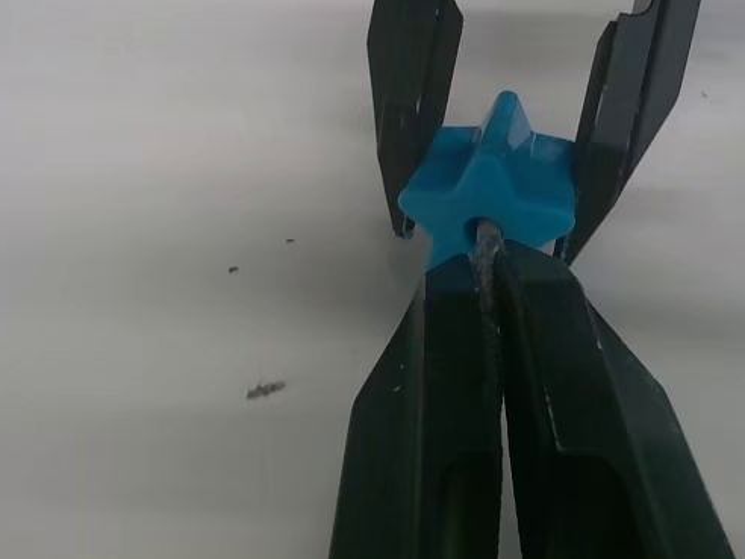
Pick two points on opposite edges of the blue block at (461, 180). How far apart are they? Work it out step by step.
Actual size ≈ 3.5 cm
Endpoints: (401, 191), (573, 162)
Size in the image = √((573 − 401)² + (191 − 162)²) = 174 px
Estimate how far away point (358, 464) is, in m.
0.062
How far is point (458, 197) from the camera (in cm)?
11.2
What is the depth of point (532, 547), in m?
0.066
